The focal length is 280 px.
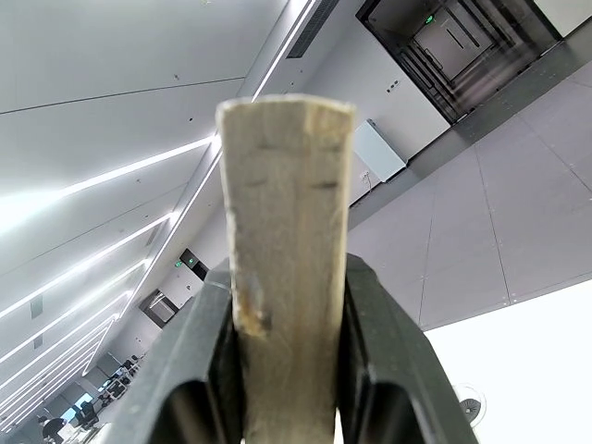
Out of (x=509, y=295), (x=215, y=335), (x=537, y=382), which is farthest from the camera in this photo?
(x=509, y=295)

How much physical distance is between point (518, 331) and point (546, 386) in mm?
81

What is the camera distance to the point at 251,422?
0.06 m

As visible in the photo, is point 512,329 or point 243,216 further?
point 512,329

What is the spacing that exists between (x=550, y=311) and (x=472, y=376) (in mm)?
126

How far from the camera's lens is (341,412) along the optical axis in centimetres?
6.3

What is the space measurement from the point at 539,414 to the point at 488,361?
86mm

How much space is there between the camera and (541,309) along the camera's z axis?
358 mm

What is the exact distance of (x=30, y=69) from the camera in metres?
1.30

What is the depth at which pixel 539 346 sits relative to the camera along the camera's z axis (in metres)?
0.33

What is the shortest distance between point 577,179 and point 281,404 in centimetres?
171.9

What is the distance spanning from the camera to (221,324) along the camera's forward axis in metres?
0.06

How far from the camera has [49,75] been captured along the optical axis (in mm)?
1378

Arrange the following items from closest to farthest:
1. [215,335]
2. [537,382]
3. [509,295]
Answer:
[215,335] < [537,382] < [509,295]

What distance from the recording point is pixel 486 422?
12.00 inches

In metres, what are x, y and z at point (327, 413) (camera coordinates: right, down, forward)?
(0.008, 0.040, 0.064)

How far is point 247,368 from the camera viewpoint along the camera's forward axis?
60 millimetres

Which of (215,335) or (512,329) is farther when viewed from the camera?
(512,329)

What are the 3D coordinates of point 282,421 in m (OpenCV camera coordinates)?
(-0.003, 0.041, 0.064)

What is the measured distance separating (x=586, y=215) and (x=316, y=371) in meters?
1.52

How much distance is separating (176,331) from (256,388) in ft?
0.07

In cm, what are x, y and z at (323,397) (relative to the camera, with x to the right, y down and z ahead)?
(0.7, 3.6, 6.3)

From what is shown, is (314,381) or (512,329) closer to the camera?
(314,381)
